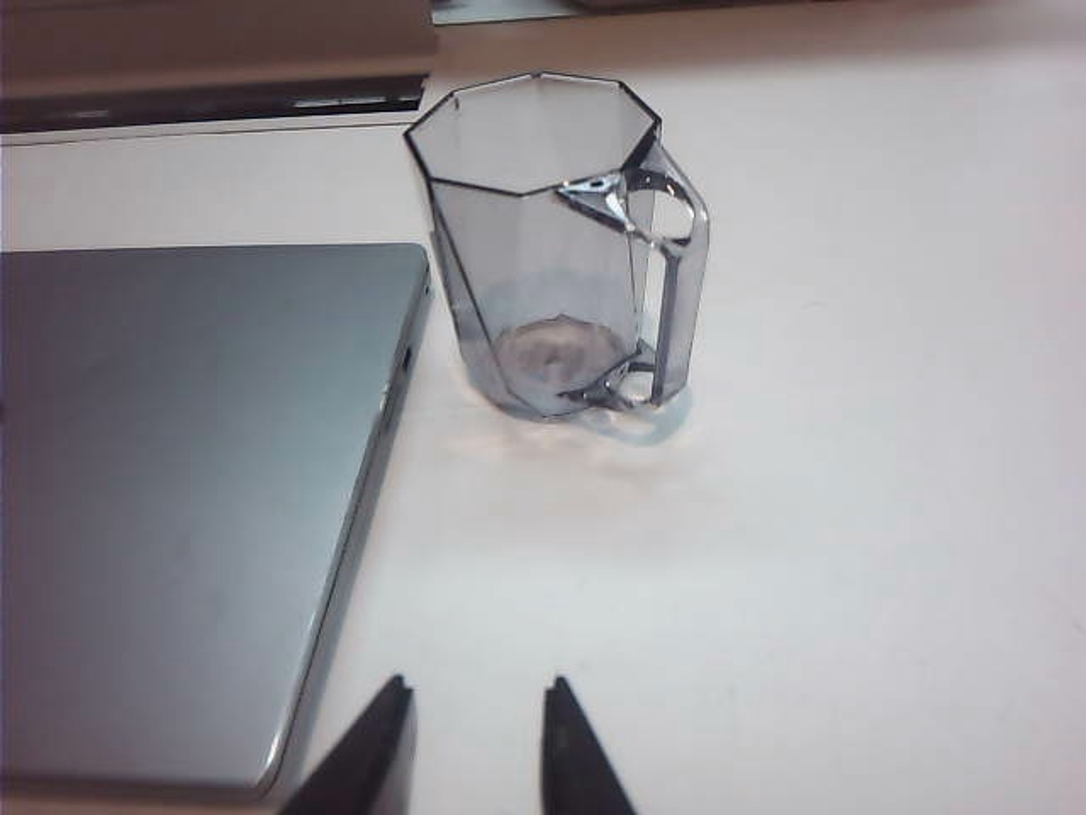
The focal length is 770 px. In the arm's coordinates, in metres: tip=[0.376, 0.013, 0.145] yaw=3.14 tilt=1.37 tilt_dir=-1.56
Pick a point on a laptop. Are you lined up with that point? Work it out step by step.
Laptop: pixel (170, 476)
Where the gripper would land if it went straight down: below the picture
Offset right in the picture ≈ -0.128 m
Offset up in the picture ≈ 0.128 m
Picture right, in the arm's axes = (cos(yaw), sin(yaw)) = (cos(3.14), sin(3.14)) = (-1.000, 0.002)
Picture up, in the arm's axes = (-sin(yaw), cos(yaw)) = (-0.002, -1.000)
Move = offset right × picture right + offset up × picture up = -0.128 × (-1.000, 0.002) + 0.128 × (-0.002, -1.000) = (0.128, -0.128) m
New position = tip + move = (0.376, 0.013) + (0.128, -0.128) = (0.504, -0.115) m
Length of the move = √(0.128² + (-0.128)²) = 0.181 m
Lined up (within 0.02 m)? 0.181 ≥ 0.02, so no
